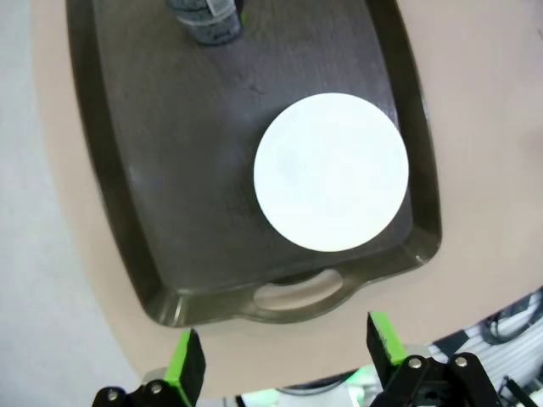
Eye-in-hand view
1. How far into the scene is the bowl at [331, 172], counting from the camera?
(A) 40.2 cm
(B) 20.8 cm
B
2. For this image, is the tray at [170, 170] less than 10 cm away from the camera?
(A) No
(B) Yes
A
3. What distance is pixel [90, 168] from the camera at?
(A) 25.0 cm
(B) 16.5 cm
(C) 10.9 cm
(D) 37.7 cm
A
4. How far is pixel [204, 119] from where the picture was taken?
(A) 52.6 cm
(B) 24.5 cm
B
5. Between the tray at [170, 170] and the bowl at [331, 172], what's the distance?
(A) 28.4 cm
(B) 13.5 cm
B
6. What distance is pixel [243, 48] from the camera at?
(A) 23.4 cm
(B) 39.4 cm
A
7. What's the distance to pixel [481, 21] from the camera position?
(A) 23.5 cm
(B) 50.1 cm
A
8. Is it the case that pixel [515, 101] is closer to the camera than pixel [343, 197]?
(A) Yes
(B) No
B
